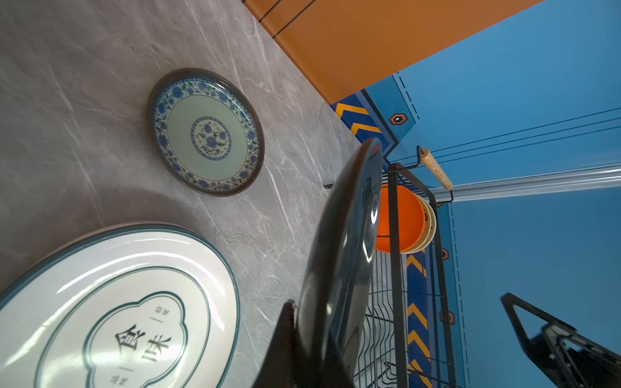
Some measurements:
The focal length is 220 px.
[INFO] camera range to point (x=473, y=285): 0.720m
[INFO] how much farther point (x=162, y=66) is than point (x=190, y=307): 0.037m
[INFO] point (x=86, y=95) compared to point (x=437, y=32), nearer: Point (x=86, y=95)
[INFO] camera depth of point (x=342, y=136): 0.559m
[INFO] range point (x=190, y=307) to point (x=163, y=222): 0.085m
[INFO] point (x=163, y=222) z-depth: 0.231m
[INFO] straight-line distance point (x=162, y=66) to point (x=473, y=285): 0.969m
